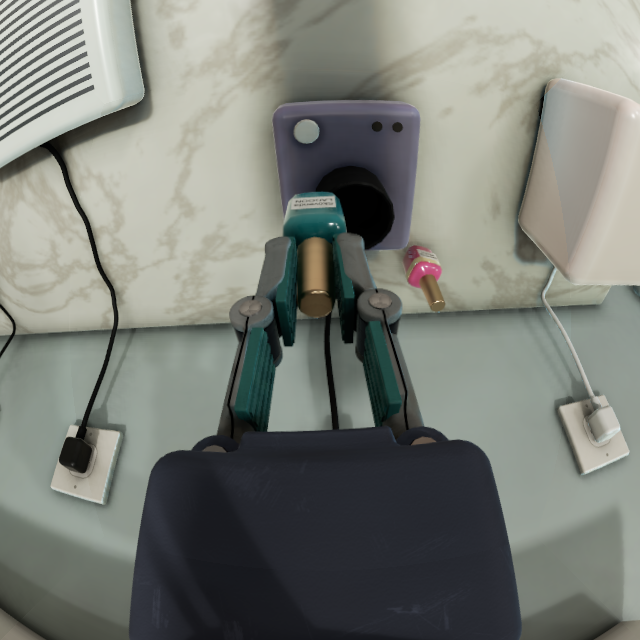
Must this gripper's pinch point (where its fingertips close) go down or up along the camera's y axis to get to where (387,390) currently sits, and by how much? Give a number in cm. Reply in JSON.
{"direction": "down", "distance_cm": 3.7}

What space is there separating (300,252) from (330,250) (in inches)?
0.53

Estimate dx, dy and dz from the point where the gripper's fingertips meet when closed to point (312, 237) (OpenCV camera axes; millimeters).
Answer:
(-2, -19, 7)

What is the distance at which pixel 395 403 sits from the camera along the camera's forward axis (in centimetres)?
7.7

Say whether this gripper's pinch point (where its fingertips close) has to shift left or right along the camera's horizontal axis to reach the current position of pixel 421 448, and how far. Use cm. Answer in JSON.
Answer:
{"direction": "right", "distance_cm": 2.1}

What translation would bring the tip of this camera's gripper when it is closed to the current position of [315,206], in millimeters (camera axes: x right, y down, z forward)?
(0, -37, 15)

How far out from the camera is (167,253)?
31.7 centimetres

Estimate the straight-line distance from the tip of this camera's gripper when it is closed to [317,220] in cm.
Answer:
2.9

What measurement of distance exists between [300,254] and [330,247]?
1.4 cm

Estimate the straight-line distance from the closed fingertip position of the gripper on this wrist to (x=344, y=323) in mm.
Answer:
30

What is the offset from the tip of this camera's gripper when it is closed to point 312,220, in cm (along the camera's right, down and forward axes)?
(-0.2, -2.7, 0.8)

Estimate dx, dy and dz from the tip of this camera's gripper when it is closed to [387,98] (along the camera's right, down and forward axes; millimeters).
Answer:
(57, -164, 80)

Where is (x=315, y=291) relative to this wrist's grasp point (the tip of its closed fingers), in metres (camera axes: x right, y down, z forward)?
(0.000, 0.008, -0.017)

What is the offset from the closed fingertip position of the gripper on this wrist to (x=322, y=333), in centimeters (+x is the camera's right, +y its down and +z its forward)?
(0.5, 3.5, 24.7)

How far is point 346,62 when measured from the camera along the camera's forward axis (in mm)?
194

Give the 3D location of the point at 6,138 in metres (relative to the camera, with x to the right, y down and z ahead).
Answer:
(-0.275, -0.159, 0.149)

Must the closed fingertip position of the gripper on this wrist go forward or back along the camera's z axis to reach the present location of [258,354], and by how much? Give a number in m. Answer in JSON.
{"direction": "back", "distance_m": 0.043}

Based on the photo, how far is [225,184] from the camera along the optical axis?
0.877 ft

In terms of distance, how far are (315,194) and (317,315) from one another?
0.076 meters

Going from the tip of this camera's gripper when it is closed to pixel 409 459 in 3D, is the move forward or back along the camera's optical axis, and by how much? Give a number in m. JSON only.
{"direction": "back", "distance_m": 0.082}
